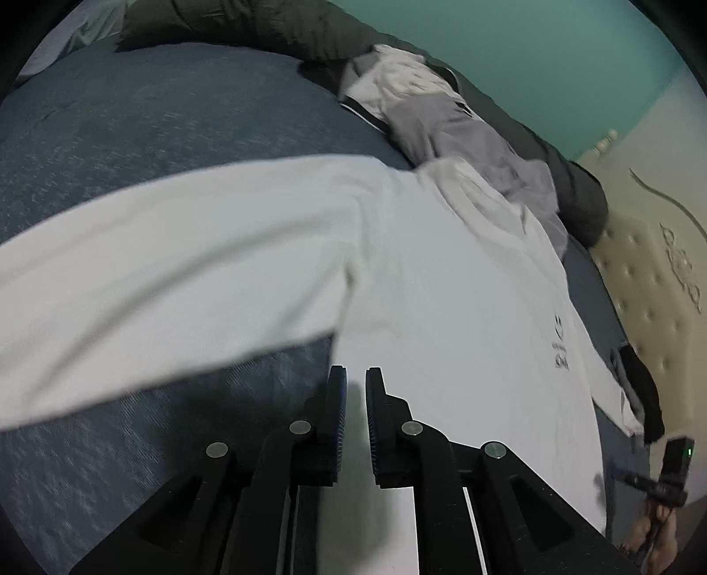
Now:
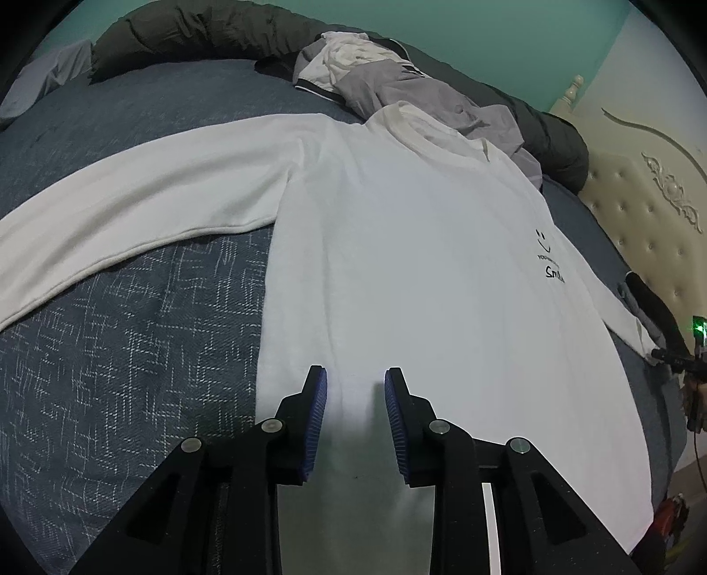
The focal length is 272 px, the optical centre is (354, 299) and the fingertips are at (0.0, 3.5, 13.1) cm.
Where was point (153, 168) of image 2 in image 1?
[189, 230]
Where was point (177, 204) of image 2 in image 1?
[223, 298]
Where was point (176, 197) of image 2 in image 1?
[222, 286]
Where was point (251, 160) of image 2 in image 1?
[303, 229]
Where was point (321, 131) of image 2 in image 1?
[377, 187]
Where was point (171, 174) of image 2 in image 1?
[213, 246]
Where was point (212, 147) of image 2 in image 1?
[261, 203]
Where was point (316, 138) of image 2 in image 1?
[373, 198]
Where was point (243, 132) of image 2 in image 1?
[295, 181]
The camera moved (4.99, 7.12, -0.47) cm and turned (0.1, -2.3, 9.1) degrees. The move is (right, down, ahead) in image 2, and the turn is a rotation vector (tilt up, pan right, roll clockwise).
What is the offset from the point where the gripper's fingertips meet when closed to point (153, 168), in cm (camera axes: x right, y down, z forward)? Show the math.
Match in image 1: (189, 230)
Lens distortion: too large to triangulate
Depth by eye ≈ 14.2 cm
Right of the camera ≈ -14.7 cm
Down from the camera ≈ -9.6 cm
Offset = (right, down, depth) - fingertips = (-14.7, -9.6, 14.2) - (0.0, 3.5, 13.1) = (-14.7, -13.1, 1.1) cm
Would closing now pinch that exact spot? no
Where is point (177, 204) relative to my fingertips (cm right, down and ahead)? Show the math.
Match in image 1: (223, 298)
Lens distortion: too large to triangulate
Depth by eye ≈ 13.9 cm
Right of the camera ≈ -11.3 cm
Down from the camera ≈ -6.1 cm
Offset = (right, down, depth) - fingertips = (-11.3, -6.1, 13.9) - (0.0, 3.5, 13.1) = (-11.3, -9.6, 0.8) cm
Would closing now pinch that exact spot? no
